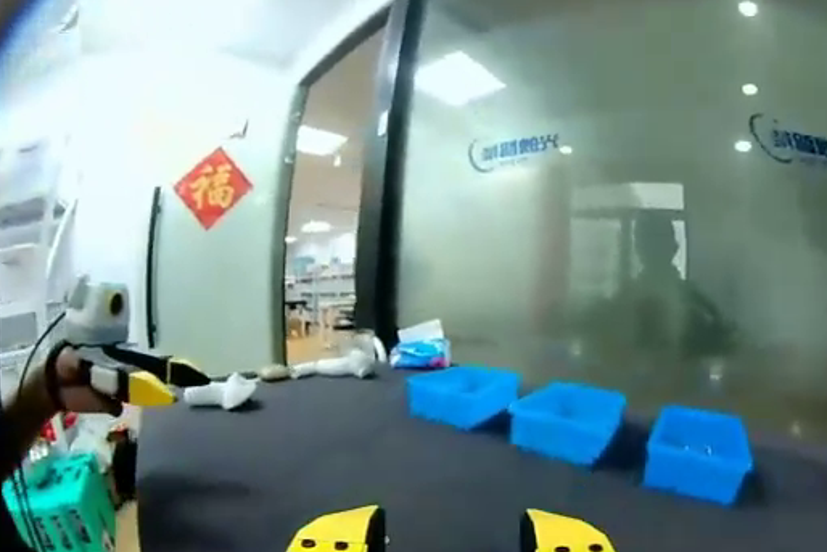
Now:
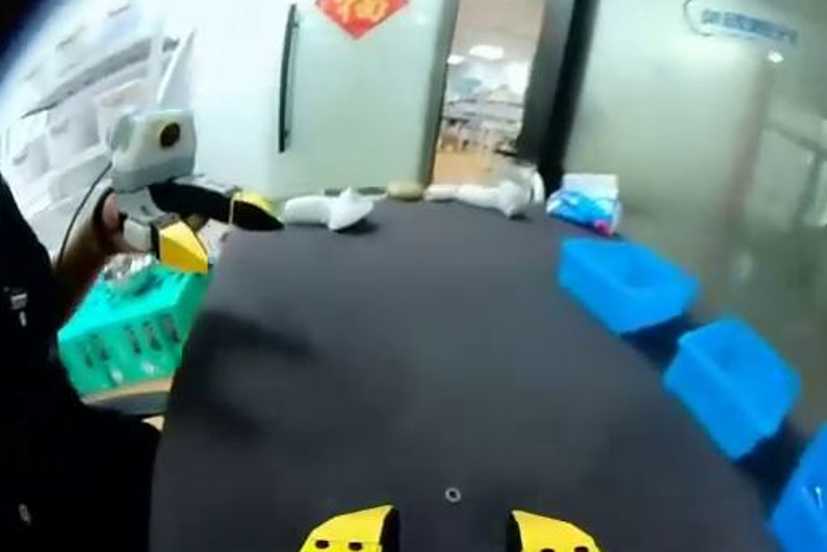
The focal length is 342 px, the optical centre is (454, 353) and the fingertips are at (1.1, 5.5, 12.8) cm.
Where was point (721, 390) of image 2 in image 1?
[562, 427]
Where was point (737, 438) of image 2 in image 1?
[588, 452]
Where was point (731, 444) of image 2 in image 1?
[584, 458]
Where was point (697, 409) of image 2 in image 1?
[547, 449]
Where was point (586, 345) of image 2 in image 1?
[446, 445]
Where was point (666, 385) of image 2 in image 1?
[516, 445]
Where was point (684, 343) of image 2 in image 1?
[513, 409]
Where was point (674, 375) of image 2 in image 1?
[518, 435]
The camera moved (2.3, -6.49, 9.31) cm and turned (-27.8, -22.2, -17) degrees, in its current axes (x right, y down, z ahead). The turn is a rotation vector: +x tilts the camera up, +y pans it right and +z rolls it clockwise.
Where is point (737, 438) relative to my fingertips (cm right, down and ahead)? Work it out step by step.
Match in image 1: (588, 452)
Lens distortion: too large to triangulate
Estimated depth: about 20.5 cm
Right of the camera: about 23.6 cm
Down from the camera: about 7.1 cm
Offset = (right, down, depth) - fingertips = (23.6, 7.1, 20.5) - (1.1, 5.5, 12.8) = (22.5, 1.6, 7.7) cm
Between the fingers? no
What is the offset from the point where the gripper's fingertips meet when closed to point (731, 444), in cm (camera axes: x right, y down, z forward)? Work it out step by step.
Match in image 1: (584, 458)
Lens distortion: too large to triangulate
Estimated depth: about 21.1 cm
Right of the camera: about 23.4 cm
Down from the camera: about 7.8 cm
Offset = (right, down, depth) - fingertips = (23.4, 7.8, 21.1) - (1.1, 5.5, 12.8) = (22.3, 2.3, 8.3) cm
Between the fingers? no
